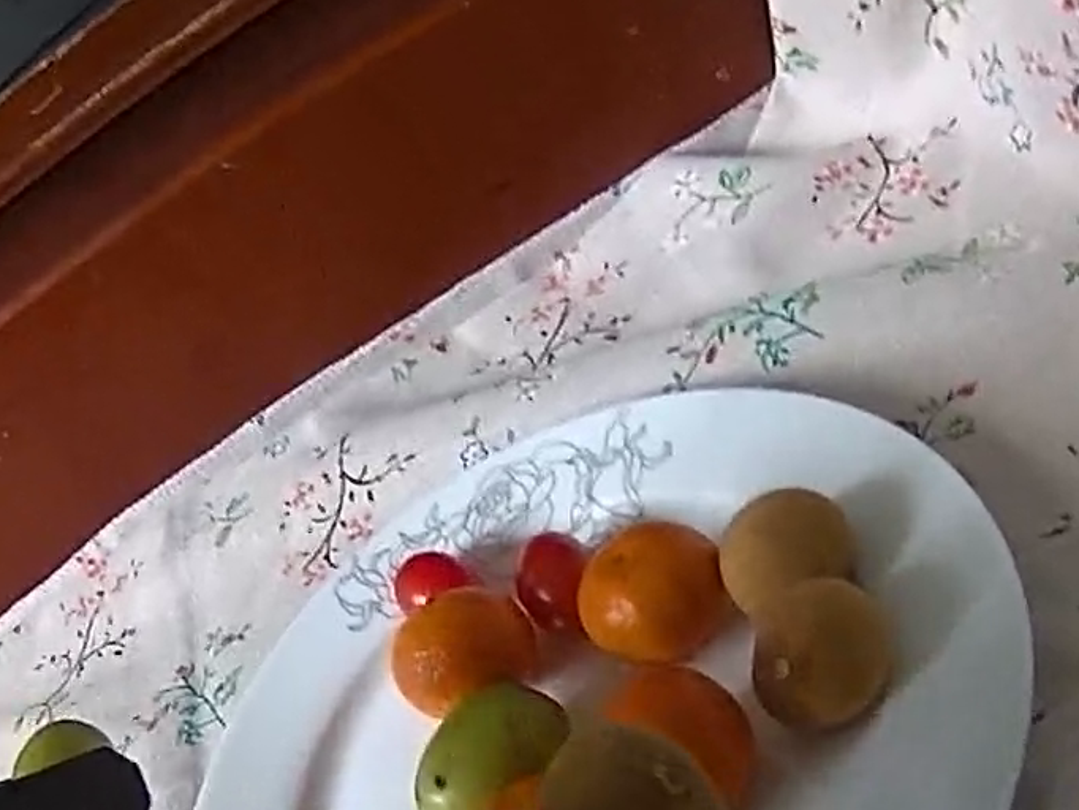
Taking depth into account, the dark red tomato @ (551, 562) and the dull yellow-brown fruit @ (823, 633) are 8.1 cm apart.
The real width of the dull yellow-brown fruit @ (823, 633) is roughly 2.6 cm.
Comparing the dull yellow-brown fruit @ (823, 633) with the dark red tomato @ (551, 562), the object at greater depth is the dark red tomato.
